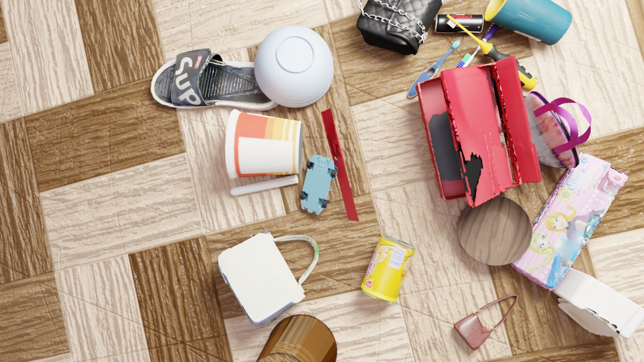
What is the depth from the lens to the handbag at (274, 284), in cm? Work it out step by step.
Opposite edges: (233, 294), (316, 242)
Actual span parallel to the image plane ~ 18.0 cm
Apparent span = sqrt((316 - 233)**2 + (294 - 242)**2) = 98 px
Focal length ~ 460 px
Distance from the camera = focal length * actual span / apparent span = 460 * 18.0 / 98 = 84.5 cm
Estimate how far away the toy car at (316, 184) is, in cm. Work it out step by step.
Opposite edges: (325, 157), (309, 212)
Actual span parallel to the image plane ~ 10.7 cm
Apparent span = sqrt((325 - 309)**2 + (212 - 157)**2) = 57 px
Distance from the camera = focal length * actual span / apparent span = 460 * 10.7 / 57 = 86.4 cm
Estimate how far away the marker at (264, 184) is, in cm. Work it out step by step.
Opposite edges: (230, 192), (298, 178)
Actual span parallel to the image plane ~ 13.1 cm
Apparent span = sqrt((298 - 230)**2 + (192 - 178)**2) = 69 px
Distance from the camera = focal length * actual span / apparent span = 460 * 13.1 / 69 = 87.3 cm
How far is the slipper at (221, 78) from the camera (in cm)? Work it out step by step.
Opposite edges: (155, 100), (277, 103)
Actual span parallel to the image plane ~ 23.0 cm
Apparent span = sqrt((277 - 155)**2 + (103 - 100)**2) = 122 px
Distance from the camera = focal length * actual span / apparent span = 460 * 23.0 / 122 = 86.7 cm
